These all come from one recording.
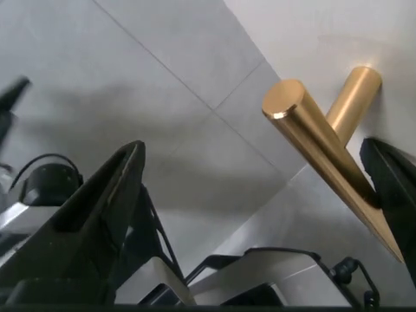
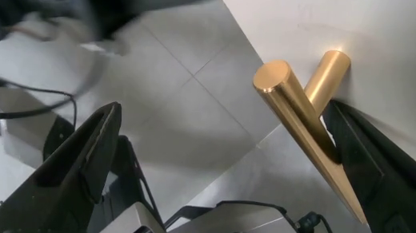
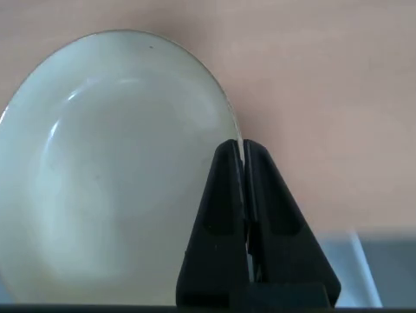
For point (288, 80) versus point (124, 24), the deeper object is point (124, 24).
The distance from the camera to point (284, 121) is 211 mm.
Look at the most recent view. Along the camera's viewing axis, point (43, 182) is 183 mm out.
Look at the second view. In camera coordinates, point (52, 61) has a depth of 602 mm.
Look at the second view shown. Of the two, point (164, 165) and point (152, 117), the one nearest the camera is point (152, 117).
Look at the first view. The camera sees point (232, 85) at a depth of 659 mm.
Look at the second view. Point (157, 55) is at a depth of 642 mm.
